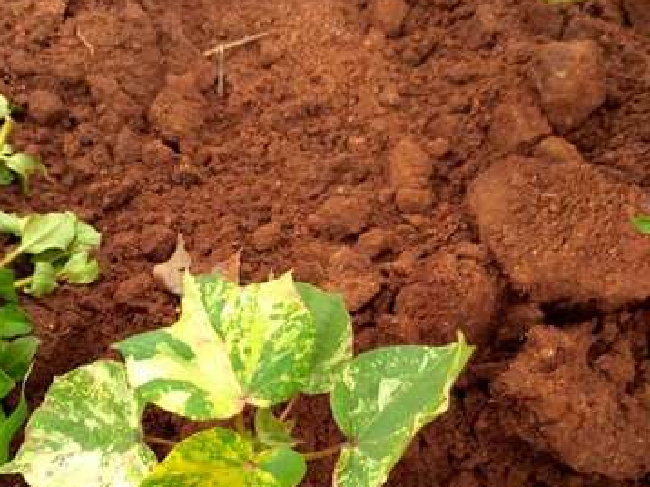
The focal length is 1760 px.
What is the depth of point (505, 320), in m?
0.918
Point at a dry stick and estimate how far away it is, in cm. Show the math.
Position in the image: (224, 57)
Edge pixels: (216, 93), (262, 31)
Apparent span = sqrt((262 - 216)^2 + (93 - 31)^2) = 77 px
Actual span ≈ 4.6 cm
Distance = focal length * actual span / apparent span = 1760 * 4.6 / 77 = 105.1 cm
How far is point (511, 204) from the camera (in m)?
0.927
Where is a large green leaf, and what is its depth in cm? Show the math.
Position in the image: (226, 349)
Edge pixels: (129, 378), (313, 320)
Apparent span = sqrt((313 - 129)^2 + (378 - 320)^2) = 193 px
Actual span ≈ 8.6 cm
Distance = focal length * actual span / apparent span = 1760 * 8.6 / 193 = 78.4 cm
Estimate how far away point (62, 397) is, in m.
0.809
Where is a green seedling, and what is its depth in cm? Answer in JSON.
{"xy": [246, 453], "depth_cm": 75.9}
